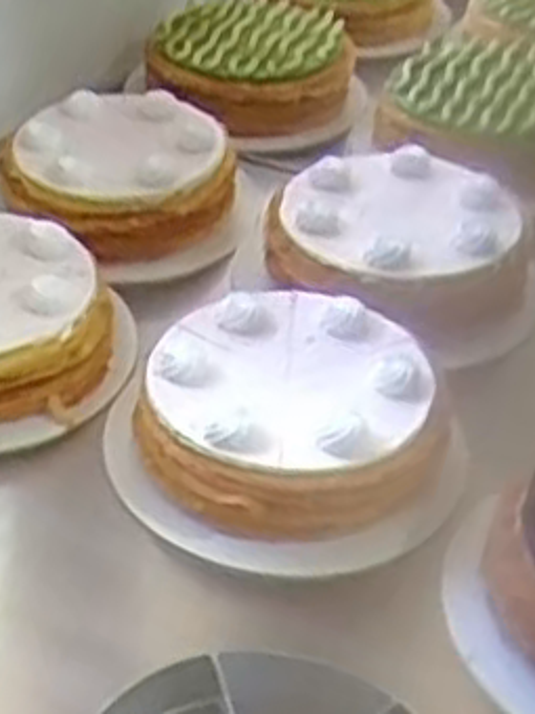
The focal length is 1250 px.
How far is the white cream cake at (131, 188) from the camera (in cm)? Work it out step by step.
Edge pixels: (0, 178), (237, 178)
Real size ≈ 18.3 cm
Apparent size = 237 - 0 = 237 px
Depth = focal length × real size / apparent size = 1250 × 18.3 / 237 = 96.5 cm
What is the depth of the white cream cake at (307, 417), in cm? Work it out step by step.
Edge pixels: (102, 446), (467, 449)
Real size ≈ 21.4 cm
Apparent size = √((467 - 102)² + (449 - 446)²) = 365 px
Depth = focal length × real size / apparent size = 1250 × 21.4 / 365 = 73.3 cm
